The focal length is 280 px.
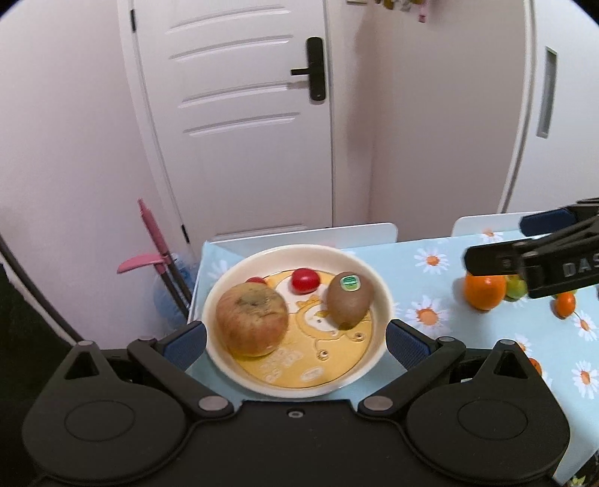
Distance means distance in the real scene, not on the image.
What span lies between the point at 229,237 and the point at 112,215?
0.684 m

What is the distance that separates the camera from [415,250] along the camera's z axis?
387mm

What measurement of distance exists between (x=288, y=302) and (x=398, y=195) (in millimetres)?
853

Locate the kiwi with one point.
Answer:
(350, 298)

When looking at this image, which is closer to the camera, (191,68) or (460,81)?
(460,81)

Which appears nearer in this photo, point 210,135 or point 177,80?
point 177,80

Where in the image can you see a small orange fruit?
[564, 304]

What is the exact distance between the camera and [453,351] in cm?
8.1

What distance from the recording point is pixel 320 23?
794mm

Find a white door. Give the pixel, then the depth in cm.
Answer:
[240, 112], 102.0 cm

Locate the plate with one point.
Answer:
(300, 390)

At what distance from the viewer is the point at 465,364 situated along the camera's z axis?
7.8cm

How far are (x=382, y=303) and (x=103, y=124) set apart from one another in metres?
0.999

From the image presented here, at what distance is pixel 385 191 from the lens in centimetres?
114.2

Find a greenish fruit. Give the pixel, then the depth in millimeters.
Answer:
(516, 289), 281 millimeters

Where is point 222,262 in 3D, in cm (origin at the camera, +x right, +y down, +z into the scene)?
(-9.6, 0.4, 35.4)

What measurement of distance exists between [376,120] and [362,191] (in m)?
0.375

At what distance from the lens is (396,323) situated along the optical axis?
0.402ft

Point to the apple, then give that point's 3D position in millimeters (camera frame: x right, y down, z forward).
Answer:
(252, 318), at (-38, 51, 236)

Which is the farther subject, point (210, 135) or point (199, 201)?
point (199, 201)

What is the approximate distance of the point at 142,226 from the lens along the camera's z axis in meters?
1.024

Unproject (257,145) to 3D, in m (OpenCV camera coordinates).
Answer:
(-0.168, -0.486, 1.124)

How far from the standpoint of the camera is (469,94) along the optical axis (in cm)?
46.1
